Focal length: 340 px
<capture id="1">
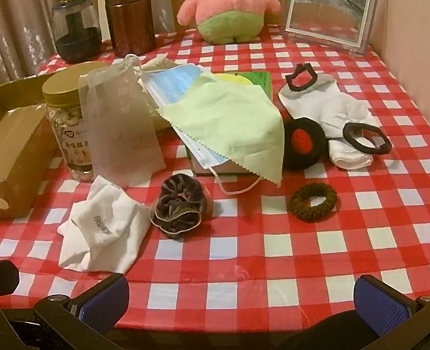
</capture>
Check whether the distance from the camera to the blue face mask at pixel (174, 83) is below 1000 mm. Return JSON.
{"estimate": true}
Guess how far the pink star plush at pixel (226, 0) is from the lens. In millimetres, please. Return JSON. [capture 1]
{"estimate_mm": 700}
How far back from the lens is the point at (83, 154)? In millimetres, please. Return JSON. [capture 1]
{"estimate_mm": 423}
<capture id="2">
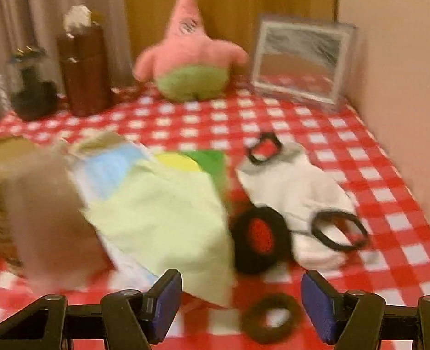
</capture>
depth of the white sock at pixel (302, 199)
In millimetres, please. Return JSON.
{"estimate_mm": 370}
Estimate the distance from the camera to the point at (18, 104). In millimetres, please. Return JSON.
{"estimate_mm": 721}
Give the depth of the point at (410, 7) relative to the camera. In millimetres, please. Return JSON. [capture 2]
{"estimate_mm": 389}
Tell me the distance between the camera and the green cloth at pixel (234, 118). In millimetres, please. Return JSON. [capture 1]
{"estimate_mm": 353}
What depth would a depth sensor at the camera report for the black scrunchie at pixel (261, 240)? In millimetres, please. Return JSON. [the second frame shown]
{"estimate_mm": 357}
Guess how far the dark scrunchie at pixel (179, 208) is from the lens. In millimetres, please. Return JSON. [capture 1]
{"estimate_mm": 344}
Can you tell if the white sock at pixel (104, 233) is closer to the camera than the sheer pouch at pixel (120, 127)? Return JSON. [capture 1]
{"estimate": true}
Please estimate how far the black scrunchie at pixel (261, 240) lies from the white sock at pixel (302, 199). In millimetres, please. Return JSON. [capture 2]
{"estimate_mm": 65}
